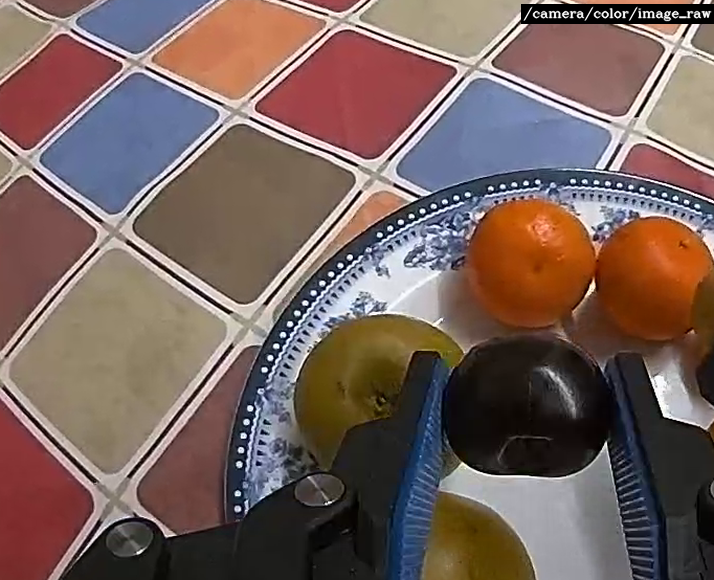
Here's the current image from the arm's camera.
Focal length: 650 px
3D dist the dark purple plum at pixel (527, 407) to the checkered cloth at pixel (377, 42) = 23.3 centimeters
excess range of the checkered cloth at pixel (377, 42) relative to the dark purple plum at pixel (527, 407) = 18.8 centimeters
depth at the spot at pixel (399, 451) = 9.4 centimeters
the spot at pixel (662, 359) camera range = 19.2 centimeters
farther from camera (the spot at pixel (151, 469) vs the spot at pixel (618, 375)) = the spot at pixel (151, 469)
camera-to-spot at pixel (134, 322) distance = 22.6 centimeters
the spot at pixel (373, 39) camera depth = 29.3 centimeters
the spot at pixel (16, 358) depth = 22.2 centimeters
